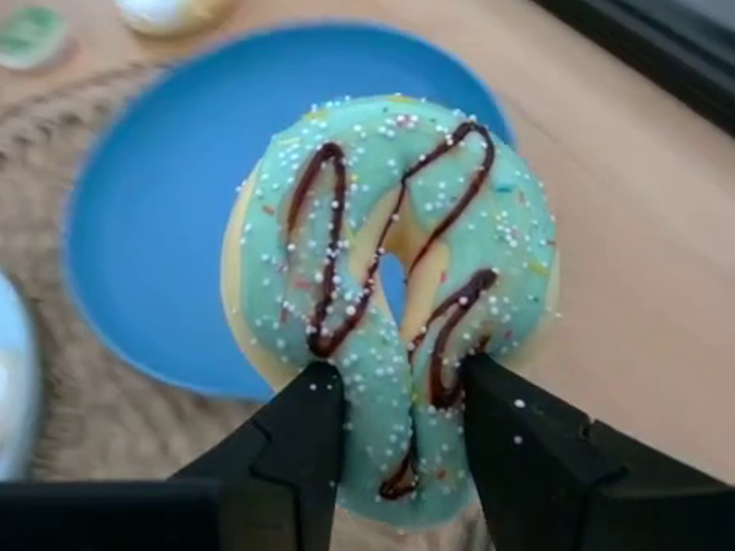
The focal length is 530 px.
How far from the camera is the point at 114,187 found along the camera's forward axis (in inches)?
9.53

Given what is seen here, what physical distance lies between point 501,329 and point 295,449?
4.8 cm

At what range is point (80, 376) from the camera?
22.1cm

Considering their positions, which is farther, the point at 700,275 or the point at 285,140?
the point at 700,275

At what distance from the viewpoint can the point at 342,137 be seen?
0.313 feet

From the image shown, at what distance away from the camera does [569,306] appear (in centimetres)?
21.4

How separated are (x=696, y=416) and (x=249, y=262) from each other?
175mm

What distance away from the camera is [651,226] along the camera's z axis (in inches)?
8.96

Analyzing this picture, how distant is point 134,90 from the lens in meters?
0.311

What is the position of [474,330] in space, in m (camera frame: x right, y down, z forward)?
(0.019, 0.010, 0.096)

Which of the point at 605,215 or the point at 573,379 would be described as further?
the point at 605,215

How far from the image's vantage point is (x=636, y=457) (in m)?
0.064

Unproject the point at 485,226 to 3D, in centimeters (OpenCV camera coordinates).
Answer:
(2.2, -0.9, 9.8)

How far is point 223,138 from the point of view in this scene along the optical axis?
266 mm

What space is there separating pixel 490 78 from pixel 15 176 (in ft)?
0.877

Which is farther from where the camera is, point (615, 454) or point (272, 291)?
point (272, 291)

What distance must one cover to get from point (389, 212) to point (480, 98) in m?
0.152
